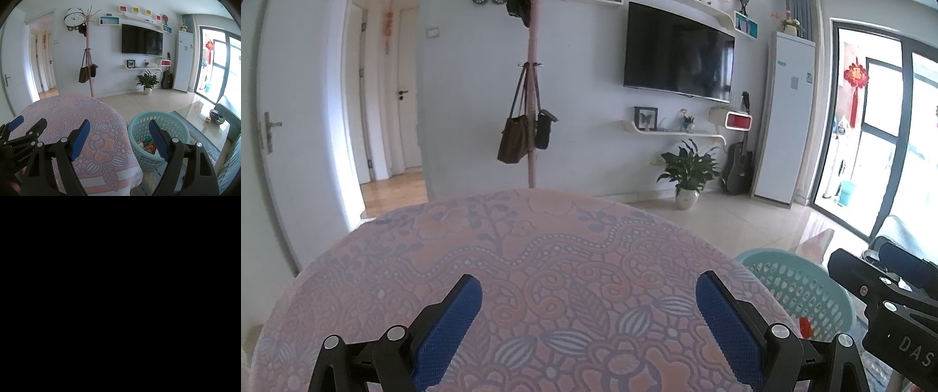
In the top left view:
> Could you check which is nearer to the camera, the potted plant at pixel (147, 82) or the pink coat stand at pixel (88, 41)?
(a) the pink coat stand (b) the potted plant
(a) the pink coat stand
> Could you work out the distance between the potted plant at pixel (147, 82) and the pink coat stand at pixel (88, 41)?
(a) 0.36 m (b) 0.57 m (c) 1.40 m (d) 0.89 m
(c) 1.40 m
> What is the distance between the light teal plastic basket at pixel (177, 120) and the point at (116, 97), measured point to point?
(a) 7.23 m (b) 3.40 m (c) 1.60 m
(c) 1.60 m
